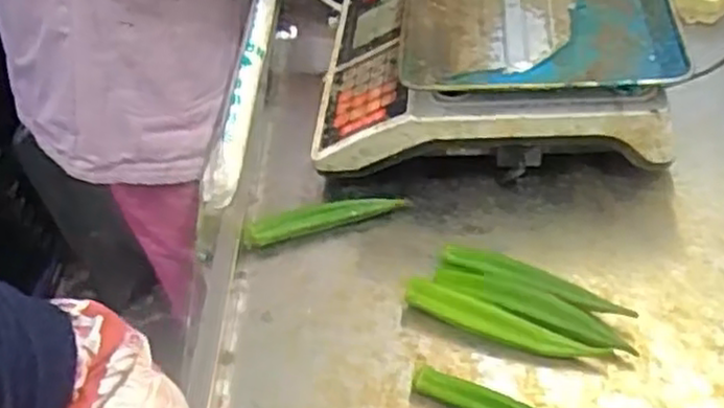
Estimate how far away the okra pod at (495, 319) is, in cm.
55.9
